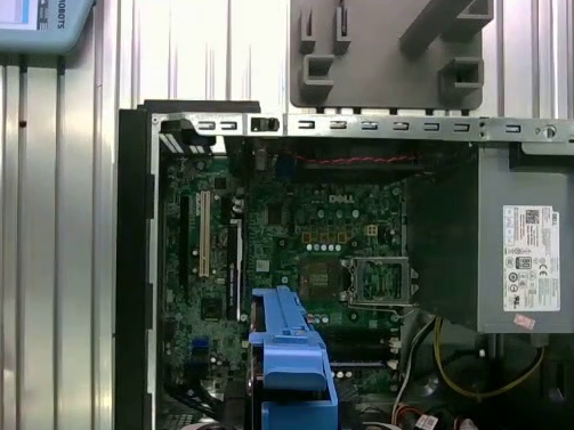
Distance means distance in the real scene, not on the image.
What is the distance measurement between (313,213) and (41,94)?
1.042 ft

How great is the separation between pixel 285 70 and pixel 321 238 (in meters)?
0.187

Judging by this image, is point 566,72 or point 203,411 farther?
point 566,72

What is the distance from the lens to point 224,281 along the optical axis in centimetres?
45.8

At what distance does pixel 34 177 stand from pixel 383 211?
37.1cm

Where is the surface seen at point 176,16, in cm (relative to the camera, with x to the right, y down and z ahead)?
(-12.0, -21.5, 48.9)

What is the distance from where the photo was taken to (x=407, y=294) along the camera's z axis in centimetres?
45.8

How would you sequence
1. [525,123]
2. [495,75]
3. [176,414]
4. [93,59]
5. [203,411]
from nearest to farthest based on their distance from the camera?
1. [525,123]
2. [203,411]
3. [176,414]
4. [93,59]
5. [495,75]

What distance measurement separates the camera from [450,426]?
42.6 centimetres

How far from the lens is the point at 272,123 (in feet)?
1.036

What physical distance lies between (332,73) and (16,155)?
0.349 meters

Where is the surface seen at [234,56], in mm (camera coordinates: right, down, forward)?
(-57, -172, 492)

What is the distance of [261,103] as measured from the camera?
49.2cm

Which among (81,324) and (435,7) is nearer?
(435,7)

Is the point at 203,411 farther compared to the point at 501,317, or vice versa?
the point at 203,411

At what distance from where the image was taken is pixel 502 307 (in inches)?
13.36

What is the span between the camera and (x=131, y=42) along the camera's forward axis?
1.584 feet

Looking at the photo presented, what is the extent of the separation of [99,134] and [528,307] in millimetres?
430

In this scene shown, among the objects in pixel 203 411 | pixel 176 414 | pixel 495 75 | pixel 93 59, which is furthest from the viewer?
pixel 495 75

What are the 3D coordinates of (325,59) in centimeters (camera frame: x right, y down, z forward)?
(3.8, -15.3, 45.4)

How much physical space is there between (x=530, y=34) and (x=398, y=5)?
153mm

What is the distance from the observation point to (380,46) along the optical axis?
498mm

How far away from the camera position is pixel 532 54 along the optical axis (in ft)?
1.713
